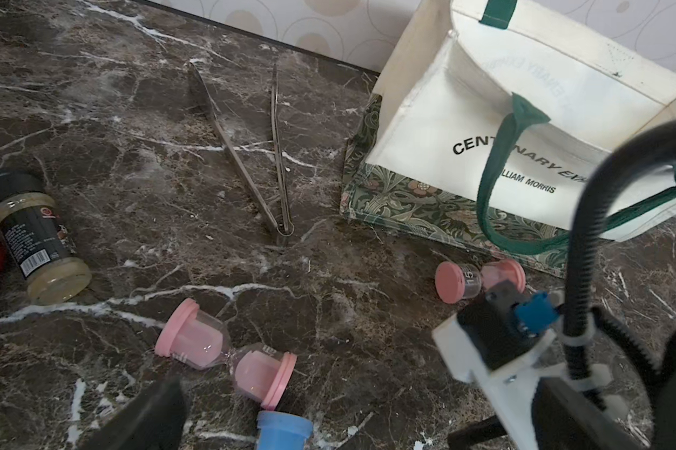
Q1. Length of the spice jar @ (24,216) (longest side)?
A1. 11.3 centimetres

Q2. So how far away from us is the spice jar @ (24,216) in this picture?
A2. 28.0 centimetres

